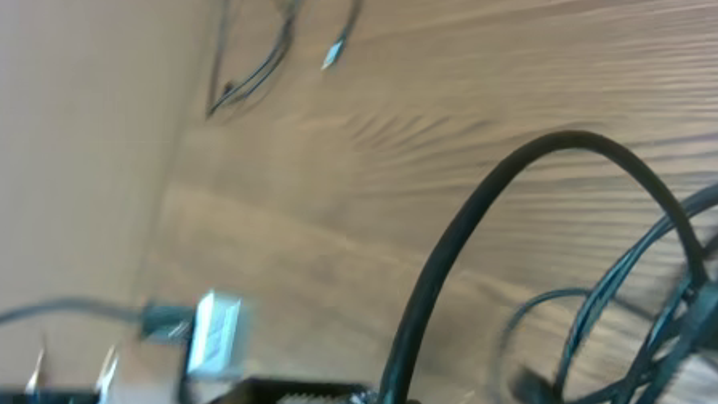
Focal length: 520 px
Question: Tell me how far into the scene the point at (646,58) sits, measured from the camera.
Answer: About 32.5 cm from the camera.

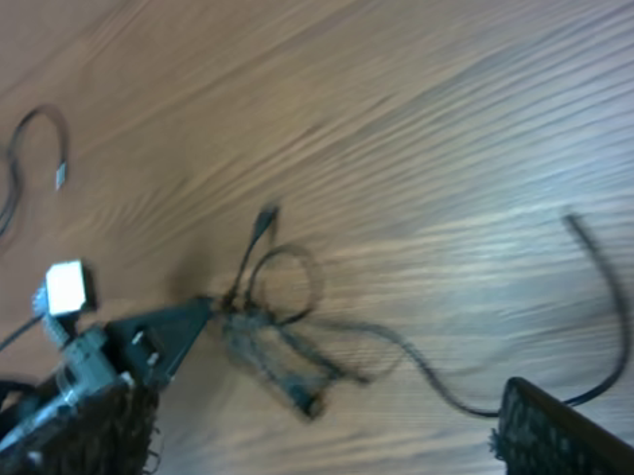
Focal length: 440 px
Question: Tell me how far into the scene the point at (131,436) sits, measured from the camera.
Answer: About 8.2 cm from the camera.

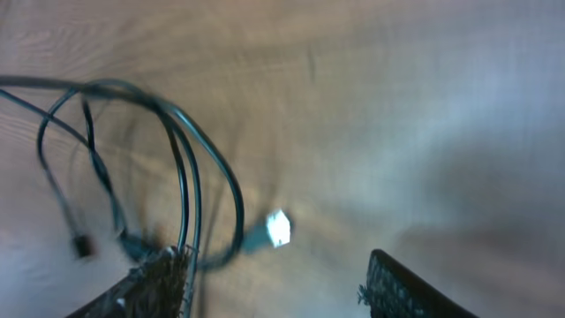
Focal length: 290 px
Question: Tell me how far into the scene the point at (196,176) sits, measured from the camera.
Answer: About 20.9 cm from the camera.

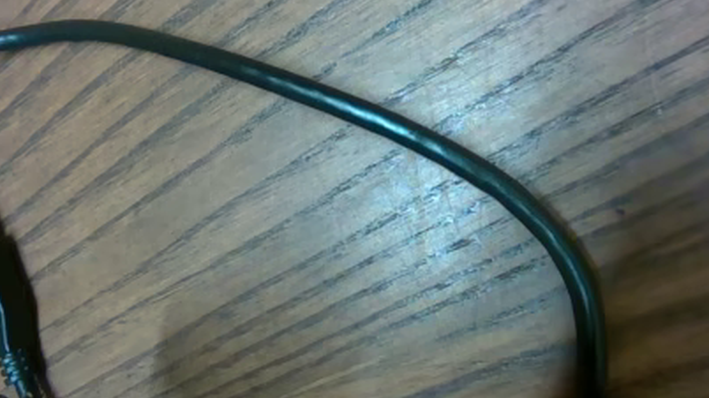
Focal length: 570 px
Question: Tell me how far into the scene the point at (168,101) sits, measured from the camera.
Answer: About 12.4 cm from the camera.

